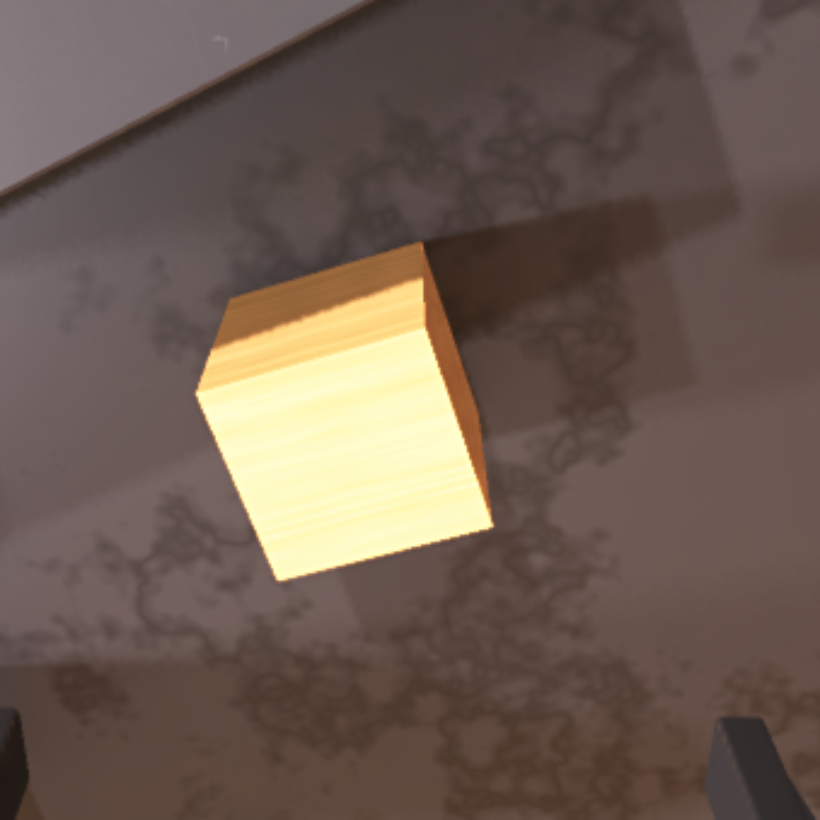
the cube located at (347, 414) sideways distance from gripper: 4 mm left
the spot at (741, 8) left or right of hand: Right
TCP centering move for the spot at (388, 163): 4 mm right, 45 mm up
